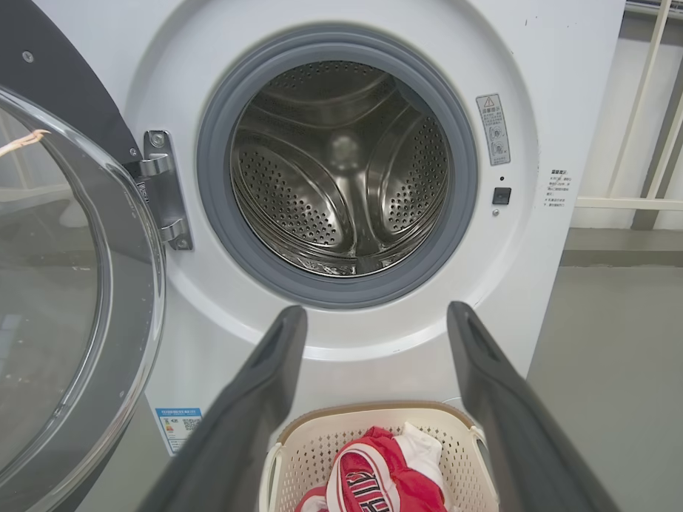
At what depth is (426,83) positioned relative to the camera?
1.261 ft

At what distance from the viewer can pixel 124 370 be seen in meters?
0.33

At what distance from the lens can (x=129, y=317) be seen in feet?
1.08

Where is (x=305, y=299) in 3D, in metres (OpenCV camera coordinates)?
(-0.049, 0.062, 0.518)

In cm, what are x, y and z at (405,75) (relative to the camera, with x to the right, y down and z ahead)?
(6.9, -19.3, 38.7)

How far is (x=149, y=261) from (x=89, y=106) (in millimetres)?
144

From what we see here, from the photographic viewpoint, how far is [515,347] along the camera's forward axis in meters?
0.48

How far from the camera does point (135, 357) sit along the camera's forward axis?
1.089 ft

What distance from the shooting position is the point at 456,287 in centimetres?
48.4

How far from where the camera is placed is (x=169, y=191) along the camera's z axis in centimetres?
45.7

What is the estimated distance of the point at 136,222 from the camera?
310mm

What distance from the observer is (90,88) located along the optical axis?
1.103ft

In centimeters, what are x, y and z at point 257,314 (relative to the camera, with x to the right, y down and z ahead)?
(-11.8, 8.5, 52.8)
